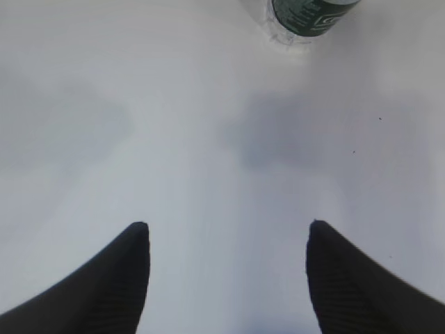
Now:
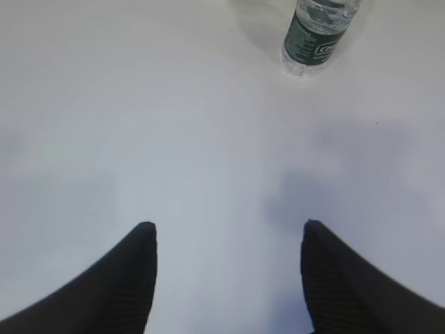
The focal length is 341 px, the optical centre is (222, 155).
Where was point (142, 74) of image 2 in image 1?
[60, 28]
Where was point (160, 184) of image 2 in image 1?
[89, 195]
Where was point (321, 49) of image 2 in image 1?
[324, 20]
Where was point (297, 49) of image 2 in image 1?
[290, 14]
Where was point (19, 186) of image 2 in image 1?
out of view
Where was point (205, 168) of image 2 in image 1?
[152, 174]
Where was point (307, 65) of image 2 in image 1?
[300, 35]
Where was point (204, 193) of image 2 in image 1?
[150, 209]
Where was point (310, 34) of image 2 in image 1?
[312, 0]
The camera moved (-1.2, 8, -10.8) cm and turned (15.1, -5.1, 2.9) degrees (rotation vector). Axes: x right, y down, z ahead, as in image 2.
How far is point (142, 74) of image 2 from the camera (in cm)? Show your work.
In image 1: (60, 28)
Lens distortion: small
Corrected for the turn = (60, 28) rotated by (-15.1, 5.1, -2.9) degrees = (100, 133)
Shift in y = 133 − 74 = 59 px
Pixels from centre = 133 − 155 = -22 px
Depth = (focal length × move down − pixels from centre × move ahead) / shift = (341 × 8 − (-22) × (-10.8)) / 59 = (2728 − 237.6) / 59 = 2490.4 / 59 = 42.2 cm
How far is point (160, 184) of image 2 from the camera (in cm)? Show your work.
In image 1: (89, 195)
Lens distortion: small
Corrected for the turn = (89, 195) rotated by (-15.1, 5.1, -2.9) degrees = (120, 295)
Shift in y = 295 − 184 = 111 px
Pixels from centre = 295 − 155 = 140 px
Depth = (focal length × move down − pixels from centre × move ahead) / shift = (341 × 8 − 140 × (-10.8)) / 111 = (2728 − (-1512)) / 111 = 4240 / 111 = 38.2 cm
